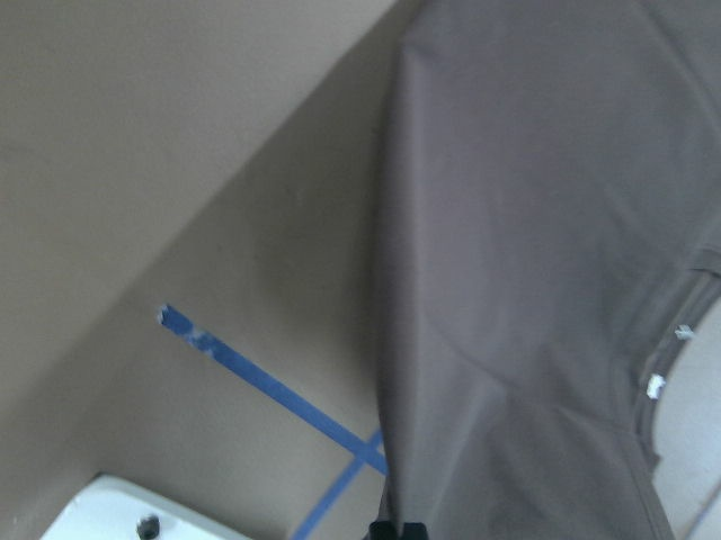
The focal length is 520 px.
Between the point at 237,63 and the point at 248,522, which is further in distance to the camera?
the point at 248,522

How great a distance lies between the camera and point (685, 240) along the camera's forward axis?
40.7cm

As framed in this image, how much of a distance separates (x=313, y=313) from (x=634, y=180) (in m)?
0.251

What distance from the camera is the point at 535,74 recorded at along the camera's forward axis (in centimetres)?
31.7

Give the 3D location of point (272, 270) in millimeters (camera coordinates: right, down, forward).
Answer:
(-47, -1, 276)

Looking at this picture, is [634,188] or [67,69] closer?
[67,69]

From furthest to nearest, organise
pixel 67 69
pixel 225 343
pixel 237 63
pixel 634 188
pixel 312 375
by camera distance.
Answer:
pixel 634 188, pixel 312 375, pixel 225 343, pixel 237 63, pixel 67 69

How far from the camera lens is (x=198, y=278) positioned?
0.856 feet

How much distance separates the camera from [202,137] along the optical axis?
0.249 metres

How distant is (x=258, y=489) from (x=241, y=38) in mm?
241

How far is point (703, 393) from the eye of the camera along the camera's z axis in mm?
466

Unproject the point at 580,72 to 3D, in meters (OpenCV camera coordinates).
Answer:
(0.139, -0.127, 0.331)

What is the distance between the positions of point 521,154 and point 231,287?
193 millimetres

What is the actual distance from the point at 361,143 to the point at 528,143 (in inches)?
4.48

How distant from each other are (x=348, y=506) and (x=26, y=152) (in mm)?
260

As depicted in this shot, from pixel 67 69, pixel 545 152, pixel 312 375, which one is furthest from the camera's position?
pixel 545 152

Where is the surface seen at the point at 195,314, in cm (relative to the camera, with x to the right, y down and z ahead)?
(-8.3, 2.1, 26.3)

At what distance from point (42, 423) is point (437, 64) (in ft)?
0.889

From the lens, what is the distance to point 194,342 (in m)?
0.266

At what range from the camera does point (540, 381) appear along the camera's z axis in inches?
14.39

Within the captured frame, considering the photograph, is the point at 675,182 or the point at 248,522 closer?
the point at 248,522

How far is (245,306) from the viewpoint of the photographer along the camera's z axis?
274 mm

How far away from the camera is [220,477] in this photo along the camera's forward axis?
0.949 ft
